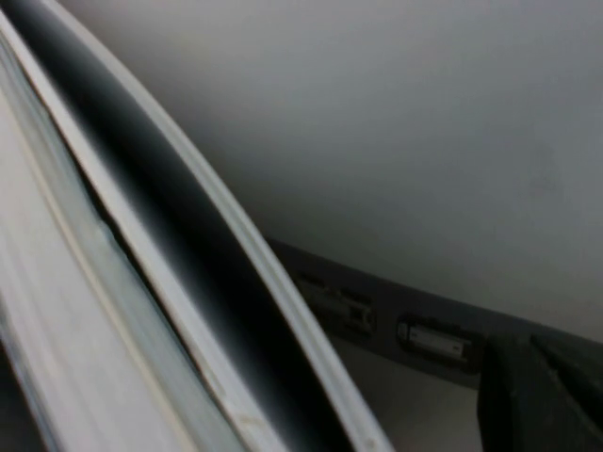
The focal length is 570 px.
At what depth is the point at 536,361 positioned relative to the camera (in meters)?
0.10

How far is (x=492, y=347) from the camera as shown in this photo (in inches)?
4.31

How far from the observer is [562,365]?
9.8 centimetres

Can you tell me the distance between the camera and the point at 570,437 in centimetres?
7.8

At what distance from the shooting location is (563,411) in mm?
84

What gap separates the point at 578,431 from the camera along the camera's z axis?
79mm

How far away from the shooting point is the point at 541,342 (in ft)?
0.36

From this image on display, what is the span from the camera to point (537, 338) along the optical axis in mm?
113

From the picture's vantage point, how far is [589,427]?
8.0cm
